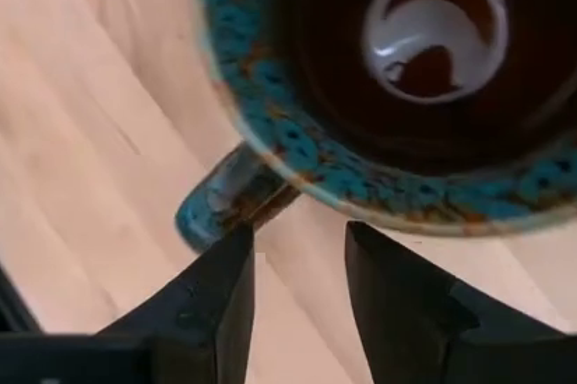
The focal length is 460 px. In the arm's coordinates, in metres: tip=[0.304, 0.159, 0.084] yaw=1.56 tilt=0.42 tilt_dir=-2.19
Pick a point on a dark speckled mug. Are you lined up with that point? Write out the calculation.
Dark speckled mug: pixel (316, 172)
Where the gripper would land: (361, 179)
Error right in the picture ≈ 0.006 m (measured in the arm's xy plane; from this camera angle, the point appears left of the landing spot)
Error up in the picture ≈ 0.019 m
Picture right, in the arm's axes = (cos(yaw), sin(yaw)) = (cos(1.56), sin(1.56)) = (0.011, 1.000)
Picture up, in the arm's axes = (-sin(yaw), cos(yaw)) = (-1.000, 0.011)
Move = error right * picture right + error up * picture up = 0.006 * (0.011, 1.000) + 0.019 * (-1.000, 0.011) = (-0.019, 0.006) m
Target = tip + move = (0.304, 0.159) + (-0.019, 0.006) = (0.285, 0.165) m
Distance to move = sqrt((-0.019)^2 + 0.006^2) = 0.01992 m
Lined up (within 0.02 m)? 0.01992 < 0.02, so yes
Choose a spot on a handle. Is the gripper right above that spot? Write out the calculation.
Handle: pixel (242, 194)
Where the gripper would land: (361, 179)
Error right in the picture ≈ -0.013 m
Error up in the picture ≈ 0.012 m (measured in the arm's xy plane; from this camera angle, the point appears below the landing spot)
Picture right, in the arm's axes = (cos(yaw), sin(yaw)) = (cos(1.56), sin(1.56)) = (0.011, 1.000)
Picture up, in the arm's axes = (-sin(yaw), cos(yaw)) = (-1.000, 0.011)
Move = error right * picture right + error up * picture up = -0.013 * (0.011, 1.000) + 0.012 * (-1.000, 0.011) = (-0.012, -0.013) m
Target = tip + move = (0.304, 0.159) + (-0.012, -0.013) = (0.292, 0.146) m
Distance to move = sqrt((-0.012)^2 + (-0.013)^2) = 0.018 m
Lined up (within 0.02 m)? 0.018 < 0.02, so yes
